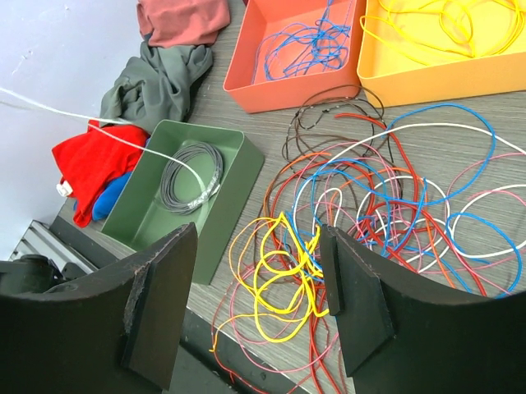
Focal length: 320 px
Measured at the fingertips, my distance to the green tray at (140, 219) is 16.3 in.
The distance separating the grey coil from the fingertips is 15.7 in.
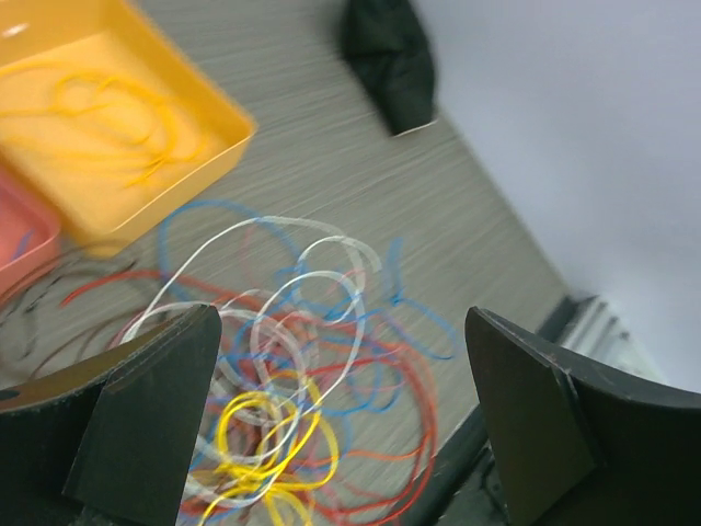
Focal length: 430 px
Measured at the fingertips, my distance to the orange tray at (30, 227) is 12.1 in.
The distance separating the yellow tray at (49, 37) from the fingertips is 16.9 in.
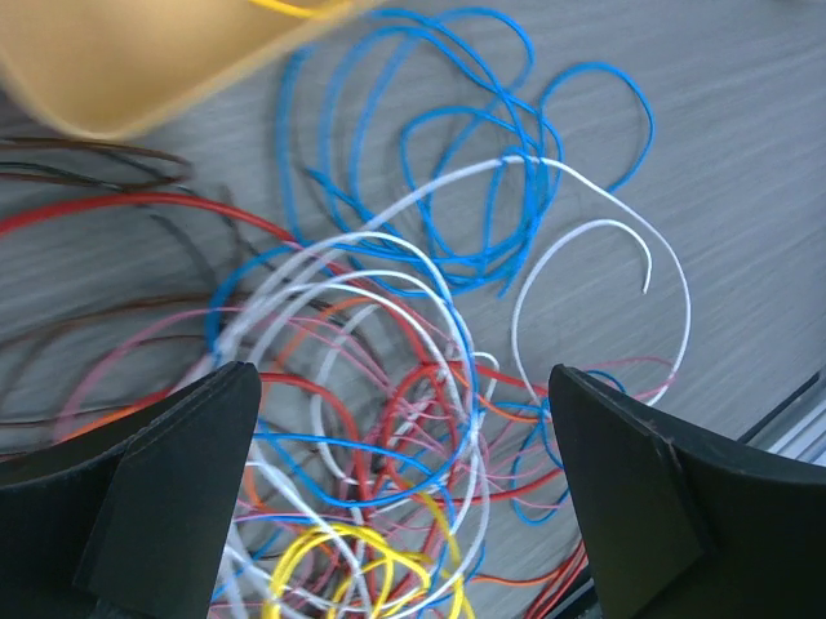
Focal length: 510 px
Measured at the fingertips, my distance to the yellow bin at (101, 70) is 5.1 in.
